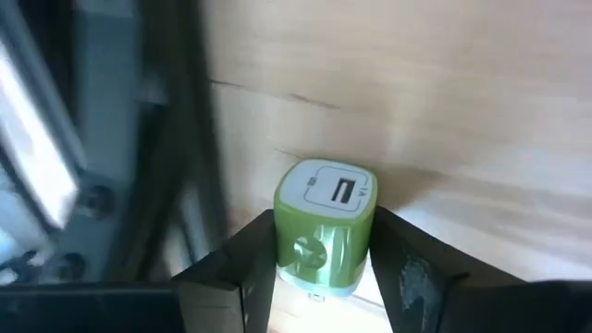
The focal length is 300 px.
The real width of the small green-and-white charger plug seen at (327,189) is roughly 3 cm.
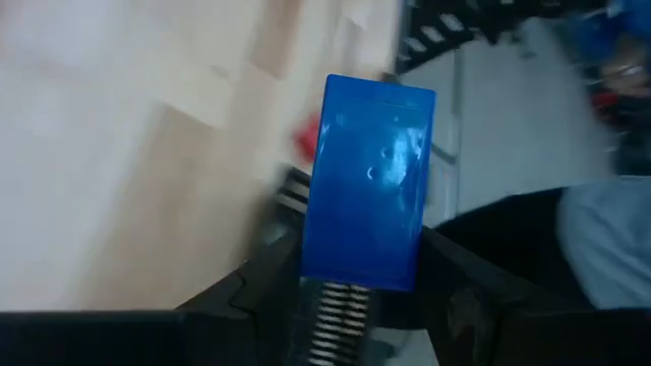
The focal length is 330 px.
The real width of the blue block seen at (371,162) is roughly 3 cm.
